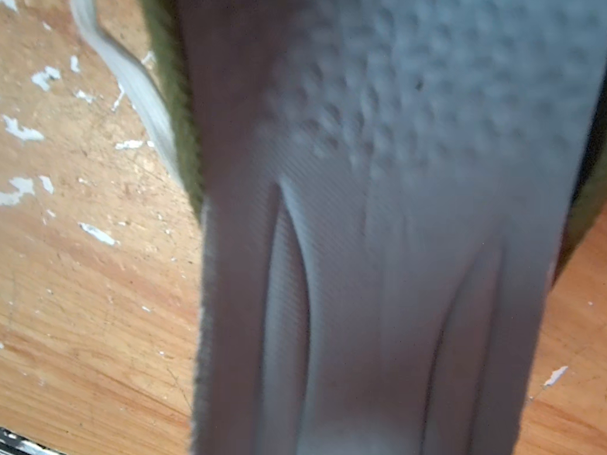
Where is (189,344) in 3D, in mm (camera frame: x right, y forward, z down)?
(-50, 181, 49)

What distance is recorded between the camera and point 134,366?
0.19 meters

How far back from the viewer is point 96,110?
148 millimetres

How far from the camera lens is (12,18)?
142 millimetres

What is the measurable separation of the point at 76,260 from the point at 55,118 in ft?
0.18

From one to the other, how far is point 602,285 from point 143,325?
0.622 ft

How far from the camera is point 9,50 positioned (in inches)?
5.76

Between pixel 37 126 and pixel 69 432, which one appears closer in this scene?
pixel 37 126

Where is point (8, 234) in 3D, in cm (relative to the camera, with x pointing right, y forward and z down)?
(-11.8, 17.6, 0.4)

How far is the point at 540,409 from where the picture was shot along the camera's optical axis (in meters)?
0.16

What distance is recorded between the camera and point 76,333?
0.19 meters

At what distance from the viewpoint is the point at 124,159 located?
0.503 feet

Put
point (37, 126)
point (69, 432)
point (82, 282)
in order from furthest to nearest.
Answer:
point (69, 432) > point (82, 282) > point (37, 126)

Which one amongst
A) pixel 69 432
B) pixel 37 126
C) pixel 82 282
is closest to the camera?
pixel 37 126

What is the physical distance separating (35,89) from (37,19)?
2.1 cm

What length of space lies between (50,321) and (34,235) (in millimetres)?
40

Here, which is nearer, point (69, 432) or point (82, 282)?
point (82, 282)

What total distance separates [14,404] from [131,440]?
0.06 metres

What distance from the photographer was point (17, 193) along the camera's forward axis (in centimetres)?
16.7

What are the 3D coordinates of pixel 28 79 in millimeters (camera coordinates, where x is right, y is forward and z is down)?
(-91, 149, -46)

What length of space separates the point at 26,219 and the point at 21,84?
0.05 meters

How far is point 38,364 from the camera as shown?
20.2cm

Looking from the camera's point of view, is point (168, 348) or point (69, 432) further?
point (69, 432)
